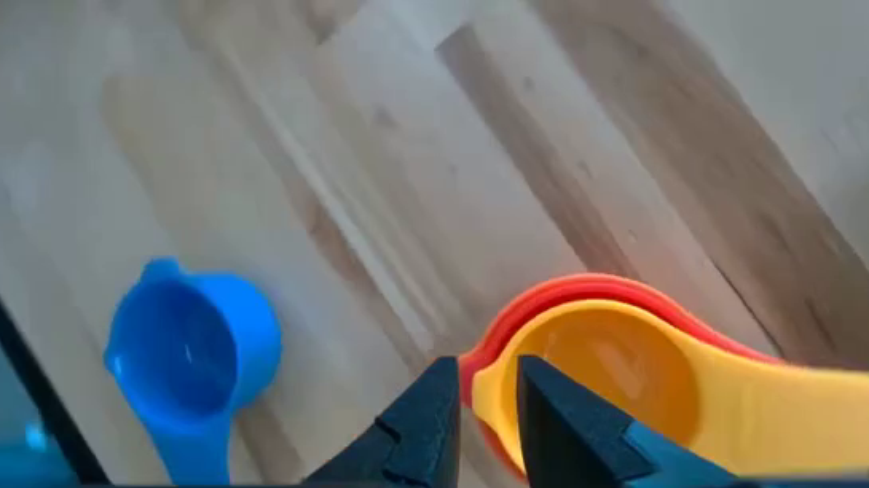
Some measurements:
If the image were spun a whole turn in its own plane, would the orange cup at <517, 326> lie to the left or right of the yellow cup at <689, 383>?
left
Which way should I push the yellow cup at <689, 383> to get it closer to the orange cup at <517, 326>: left or right, from the camera's view?
left
